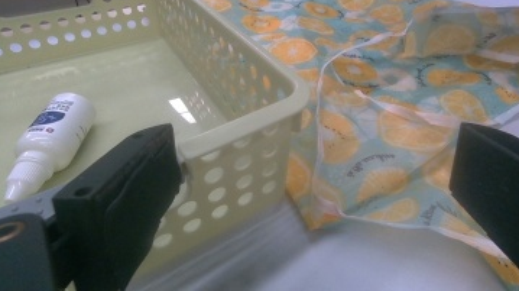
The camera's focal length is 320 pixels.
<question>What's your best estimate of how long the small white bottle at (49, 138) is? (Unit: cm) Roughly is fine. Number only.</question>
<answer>8</answer>
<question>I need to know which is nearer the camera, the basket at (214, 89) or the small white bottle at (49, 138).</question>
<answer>small white bottle</answer>
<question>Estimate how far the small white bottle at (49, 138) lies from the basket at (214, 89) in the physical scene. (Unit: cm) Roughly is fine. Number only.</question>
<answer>12</answer>
